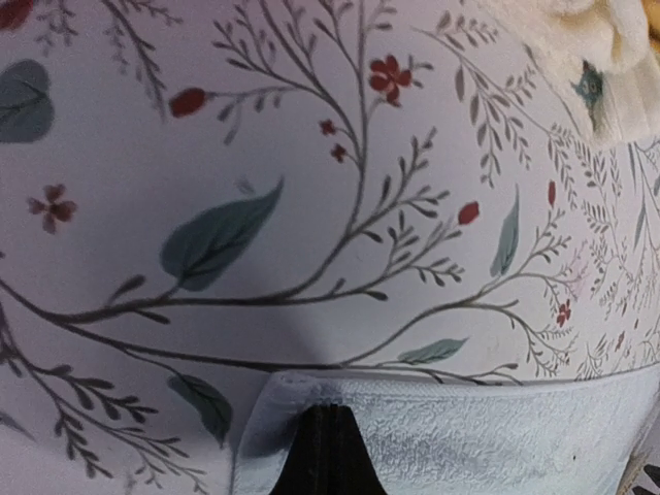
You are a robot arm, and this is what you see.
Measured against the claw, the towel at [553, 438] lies right.
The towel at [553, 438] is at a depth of 0.171 metres.
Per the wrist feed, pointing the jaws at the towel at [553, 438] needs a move down.
